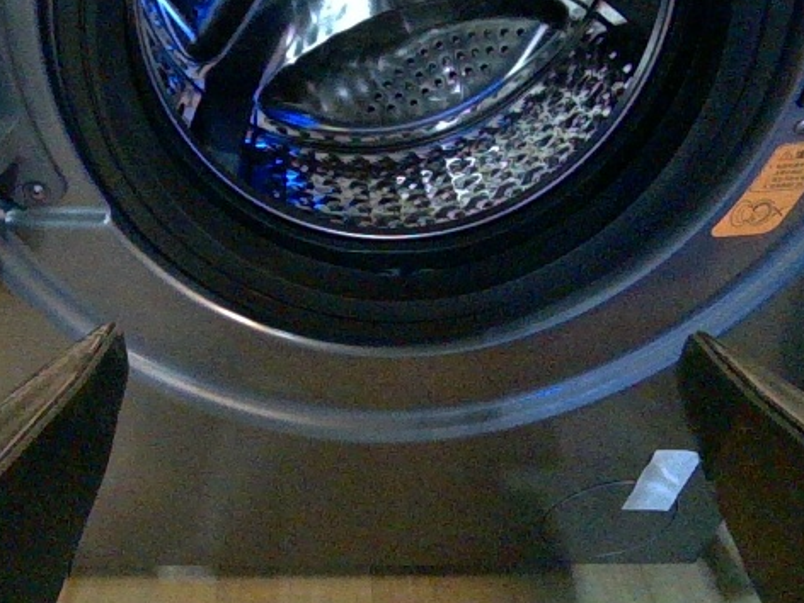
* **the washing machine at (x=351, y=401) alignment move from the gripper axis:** 0.004 m to the right / 0.267 m down
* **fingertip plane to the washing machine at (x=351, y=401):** 0.262 m
